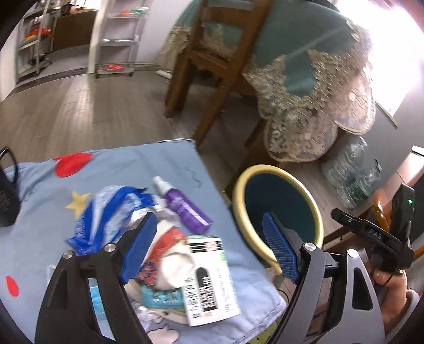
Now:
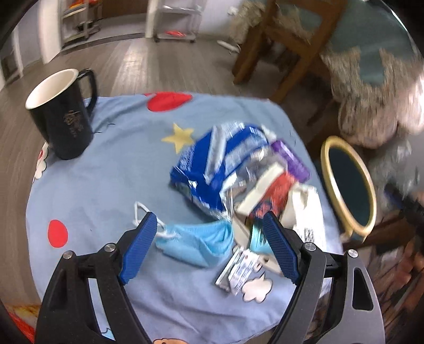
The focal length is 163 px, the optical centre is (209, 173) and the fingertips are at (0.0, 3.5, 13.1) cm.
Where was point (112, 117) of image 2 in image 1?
[30, 186]
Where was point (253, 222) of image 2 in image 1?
[141, 283]
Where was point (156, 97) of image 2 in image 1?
[62, 161]
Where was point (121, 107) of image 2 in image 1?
[37, 175]
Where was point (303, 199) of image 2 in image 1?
[185, 259]
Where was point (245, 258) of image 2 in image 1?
[140, 313]
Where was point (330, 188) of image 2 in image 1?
[243, 229]
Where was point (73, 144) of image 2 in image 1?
[7, 214]
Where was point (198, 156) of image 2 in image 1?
[87, 224]
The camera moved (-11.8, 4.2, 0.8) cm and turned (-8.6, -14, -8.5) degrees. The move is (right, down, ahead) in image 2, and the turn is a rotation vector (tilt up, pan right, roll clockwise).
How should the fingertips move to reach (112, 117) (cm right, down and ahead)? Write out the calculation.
Same point in image 1: (30, 186)
Lens distortion: too large to triangulate
Estimated depth: about 22.0 cm
Right of the camera: about -15.9 cm
Down from the camera: about -9.2 cm
From the fingertips = (right, down, depth) - fingertips = (-15.9, -9.2, 22.0) - (0.0, 3.5, 13.1) = (-15.9, -12.7, 8.9) cm
If I closed now, would that point be between the fingertips? no
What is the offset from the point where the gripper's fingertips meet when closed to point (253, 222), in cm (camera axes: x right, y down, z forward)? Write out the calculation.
Same point in image 1: (141, 283)
Lens distortion: too large to triangulate
Estimated depth: about 19.9 cm
Right of the camera: about 5.7 cm
Down from the camera: about 6.4 cm
From the fingertips = (right, down, depth) - fingertips = (5.7, 6.4, 19.9) - (0.0, 3.5, 13.1) = (5.7, 2.9, 6.8) cm
If I closed now, would that point be between the fingertips? no
